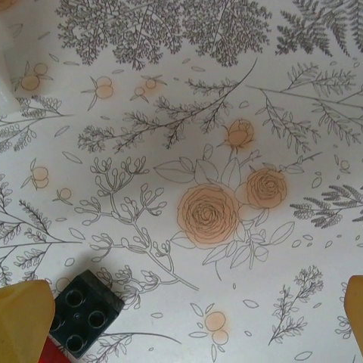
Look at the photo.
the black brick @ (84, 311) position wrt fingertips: Left by 6.0 cm, down by 5.6 cm, forward by 4.3 cm
